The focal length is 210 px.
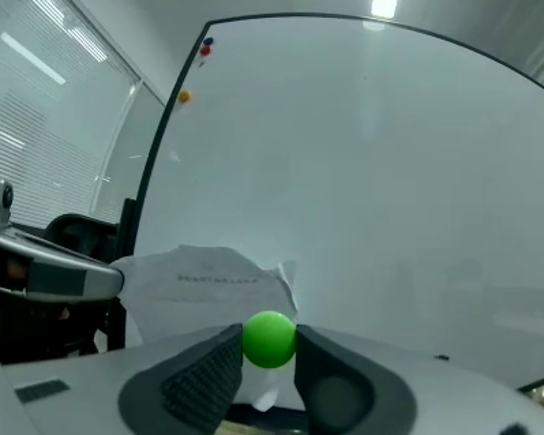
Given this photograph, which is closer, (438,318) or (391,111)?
(438,318)

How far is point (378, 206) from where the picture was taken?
299 millimetres

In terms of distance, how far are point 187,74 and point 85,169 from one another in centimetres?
132.8

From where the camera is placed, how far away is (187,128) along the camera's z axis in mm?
381

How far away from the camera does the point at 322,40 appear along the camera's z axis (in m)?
0.40

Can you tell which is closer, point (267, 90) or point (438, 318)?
point (438, 318)

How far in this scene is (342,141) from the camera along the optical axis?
331 millimetres

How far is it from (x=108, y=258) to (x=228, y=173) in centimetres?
55.6

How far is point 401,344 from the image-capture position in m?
0.25

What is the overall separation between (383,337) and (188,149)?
0.46m

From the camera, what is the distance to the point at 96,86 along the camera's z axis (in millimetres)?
1084

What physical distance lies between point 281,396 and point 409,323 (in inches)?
8.84

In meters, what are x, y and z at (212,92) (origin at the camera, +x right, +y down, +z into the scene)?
(-0.127, -0.270, 0.396)

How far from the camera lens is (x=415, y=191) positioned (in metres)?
0.30

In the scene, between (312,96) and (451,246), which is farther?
(312,96)

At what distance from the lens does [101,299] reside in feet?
0.40

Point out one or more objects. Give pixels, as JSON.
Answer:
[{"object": "sheet", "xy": [203, 280]}]

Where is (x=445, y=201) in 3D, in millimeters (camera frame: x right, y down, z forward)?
(288, -29, 286)
